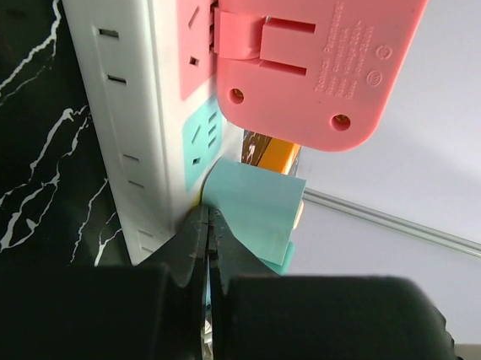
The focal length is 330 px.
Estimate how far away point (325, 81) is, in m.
0.100
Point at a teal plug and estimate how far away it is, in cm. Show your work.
Pixel: (249, 202)
Edge pixels: (201, 195), (295, 224)
Span in the image = sqrt((295 - 201)^2 + (224 - 195)^2) = 98 px
Real span: about 4.2 cm
Depth = focal length * real span / span in the image = 330 * 4.2 / 98 = 14.1 cm
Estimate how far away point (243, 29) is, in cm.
10.2
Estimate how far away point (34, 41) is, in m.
0.085
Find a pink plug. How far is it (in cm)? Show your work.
Pixel: (321, 46)
Edge pixels: (218, 61), (403, 61)
Span in the image = 403 - 218 = 185 px
Real span: about 5.6 cm
Depth = focal length * real span / span in the image = 330 * 5.6 / 185 = 10.0 cm
